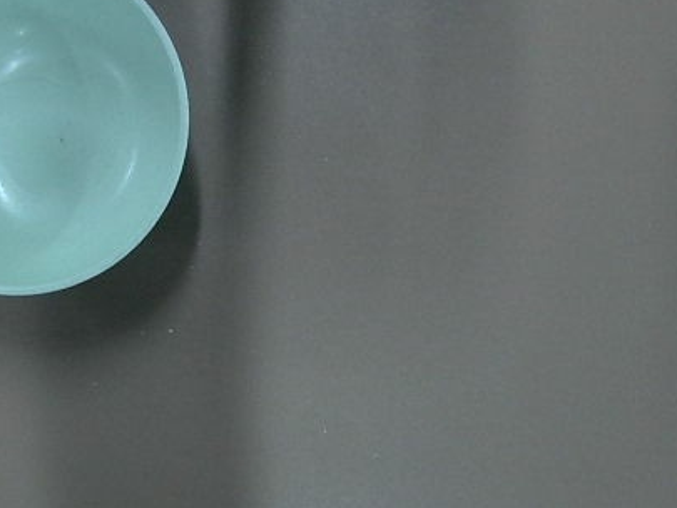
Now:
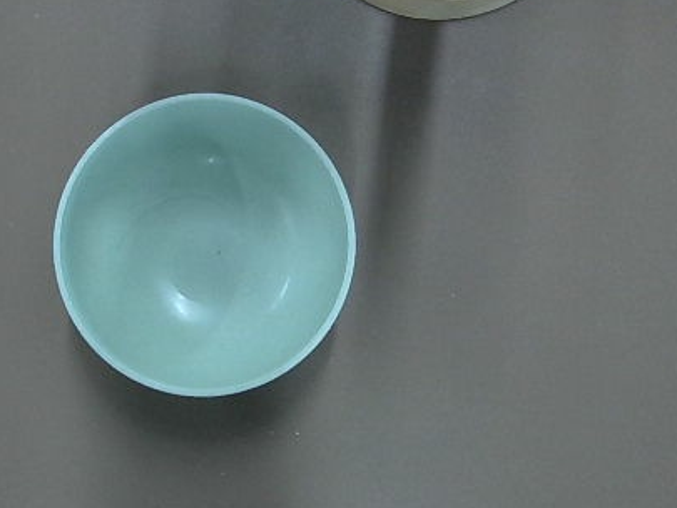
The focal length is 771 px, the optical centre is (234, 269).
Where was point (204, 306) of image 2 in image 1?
[51, 201]
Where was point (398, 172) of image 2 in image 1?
[253, 26]
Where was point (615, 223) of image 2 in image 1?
[500, 55]
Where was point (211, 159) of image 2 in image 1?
[36, 31]
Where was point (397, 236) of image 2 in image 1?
[258, 99]
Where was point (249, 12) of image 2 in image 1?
out of view
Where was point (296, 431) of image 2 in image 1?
[170, 329]
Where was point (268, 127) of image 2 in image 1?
out of view
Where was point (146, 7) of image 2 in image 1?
out of view
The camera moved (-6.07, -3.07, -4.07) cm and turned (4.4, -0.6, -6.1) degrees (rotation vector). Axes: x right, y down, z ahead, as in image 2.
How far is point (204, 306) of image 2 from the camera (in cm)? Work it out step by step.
In image 1: (51, 201)
Lens distortion: small
Without the rotation = (51, 201) rotated by (-4.4, 0.6, 6.1) degrees = (65, 242)
Disparity in x = 65 - 204 = -139 px
Pixels from centre = 65 - 234 = -169 px
Depth = (focal length · move right - pixels from centre · move ahead) / disparity = (771 · (-6.07) - (-169) · (-4.07)) / (-139) = (-4679.97 - 687.83) / (-139) = -5367.8 / (-139) = 38.6 cm
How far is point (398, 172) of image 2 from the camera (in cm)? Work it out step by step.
In image 1: (253, 26)
Lens distortion: small
Without the rotation = (253, 26) rotated by (-4.4, 0.6, 6.1) degrees = (283, 93)
Disparity in x = 283 - 398 = -115 px
Pixels from centre = 283 - 234 = 49 px
Depth = (focal length · move right - pixels from centre · move ahead) / disparity = (771 · (-6.07) - 49 · (-4.07)) / (-115) = (-4679.97 - (-199.43)) / (-115) = -4480.54 / (-115) = 39.0 cm
